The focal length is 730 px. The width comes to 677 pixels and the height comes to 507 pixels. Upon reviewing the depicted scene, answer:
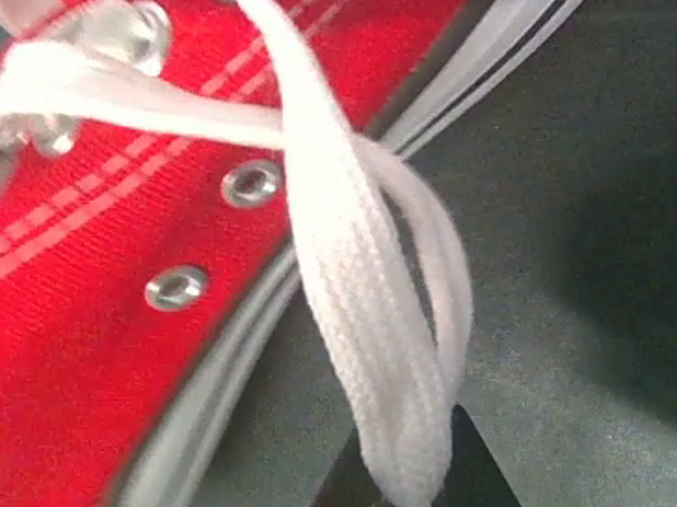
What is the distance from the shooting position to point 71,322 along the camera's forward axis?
0.103 m

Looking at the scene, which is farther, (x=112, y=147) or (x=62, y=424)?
(x=62, y=424)

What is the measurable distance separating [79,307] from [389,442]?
48 millimetres

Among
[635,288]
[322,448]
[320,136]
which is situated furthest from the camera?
[322,448]

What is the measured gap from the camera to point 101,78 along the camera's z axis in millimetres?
90

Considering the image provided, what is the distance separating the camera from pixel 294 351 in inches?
6.26

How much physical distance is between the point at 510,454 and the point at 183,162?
0.080m

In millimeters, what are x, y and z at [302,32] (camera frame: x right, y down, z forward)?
(-5, -29, 93)

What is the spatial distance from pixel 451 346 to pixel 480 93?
0.048 m

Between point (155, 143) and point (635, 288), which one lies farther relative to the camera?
point (635, 288)

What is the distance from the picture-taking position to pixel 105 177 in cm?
9.5

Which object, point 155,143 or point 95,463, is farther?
point 95,463

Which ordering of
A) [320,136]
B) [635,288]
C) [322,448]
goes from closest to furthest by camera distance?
[320,136] → [635,288] → [322,448]

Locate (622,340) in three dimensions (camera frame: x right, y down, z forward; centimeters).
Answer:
(4.7, 1.4, 11.9)

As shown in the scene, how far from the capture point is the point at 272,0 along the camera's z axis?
0.280 ft

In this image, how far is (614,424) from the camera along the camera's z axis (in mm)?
122

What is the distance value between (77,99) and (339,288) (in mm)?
40

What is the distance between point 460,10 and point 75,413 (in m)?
0.084

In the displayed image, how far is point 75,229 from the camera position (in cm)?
9.6

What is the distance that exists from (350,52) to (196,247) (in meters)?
0.035

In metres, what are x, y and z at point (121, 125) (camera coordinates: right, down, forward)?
(-0.027, -0.016, 0.094)

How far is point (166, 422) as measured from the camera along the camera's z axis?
134 mm

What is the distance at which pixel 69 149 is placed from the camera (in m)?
0.095
